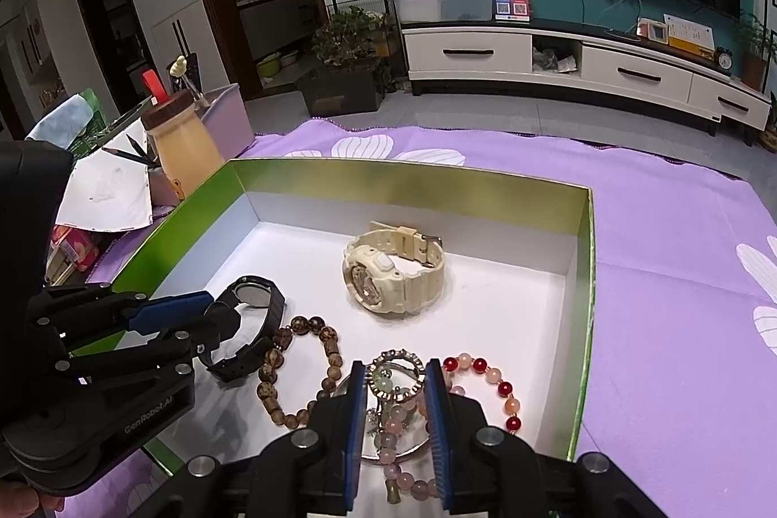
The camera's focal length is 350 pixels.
Suppose the fingers open to 4 in. Is the cream watch seen at (373,278) too wide to slip between them? (yes/no) Answer: No.
If the cream watch seen at (373,278) stays put, which way does the purple flowered cloth seen at (660,250) go to reach it, right or left? Answer: Left.
Tell me whether the black watch seen at (253,291) is left or right of the cream watch seen at (373,278) in the image. Answer: Left.
